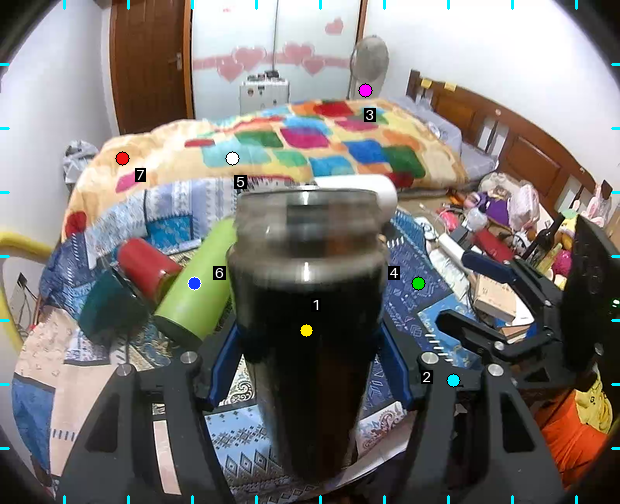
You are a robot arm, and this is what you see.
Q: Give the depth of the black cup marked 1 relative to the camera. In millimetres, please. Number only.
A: 81
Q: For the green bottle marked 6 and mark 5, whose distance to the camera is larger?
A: mark 5
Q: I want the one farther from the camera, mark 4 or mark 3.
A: mark 3
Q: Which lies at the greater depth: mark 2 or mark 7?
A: mark 7
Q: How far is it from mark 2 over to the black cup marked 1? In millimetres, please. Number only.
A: 56
